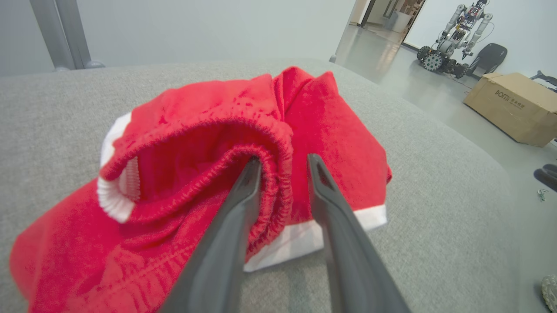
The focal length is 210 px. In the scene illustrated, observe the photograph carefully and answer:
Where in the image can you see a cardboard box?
[509, 106]

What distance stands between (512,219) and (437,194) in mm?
123

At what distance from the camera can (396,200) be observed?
0.210 metres

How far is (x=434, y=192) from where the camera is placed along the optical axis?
242mm

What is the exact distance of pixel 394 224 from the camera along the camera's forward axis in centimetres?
18.5

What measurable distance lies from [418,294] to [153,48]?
692mm

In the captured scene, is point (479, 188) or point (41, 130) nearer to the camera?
point (41, 130)

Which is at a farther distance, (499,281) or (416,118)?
(416,118)

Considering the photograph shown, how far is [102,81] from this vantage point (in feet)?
0.771

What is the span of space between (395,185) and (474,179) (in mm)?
175

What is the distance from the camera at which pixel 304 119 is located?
154 mm

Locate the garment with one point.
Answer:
(196, 152)

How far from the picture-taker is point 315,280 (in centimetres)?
13.1

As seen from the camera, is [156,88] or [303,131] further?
[156,88]

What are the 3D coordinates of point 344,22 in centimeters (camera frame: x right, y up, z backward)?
(30.7, 59.3, -97.8)

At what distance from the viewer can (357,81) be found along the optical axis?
1.608 feet

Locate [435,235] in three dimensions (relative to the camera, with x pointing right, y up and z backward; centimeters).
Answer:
(14.6, -8.0, -19.3)

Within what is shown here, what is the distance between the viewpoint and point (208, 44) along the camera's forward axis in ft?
2.077

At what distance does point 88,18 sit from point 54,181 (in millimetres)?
499
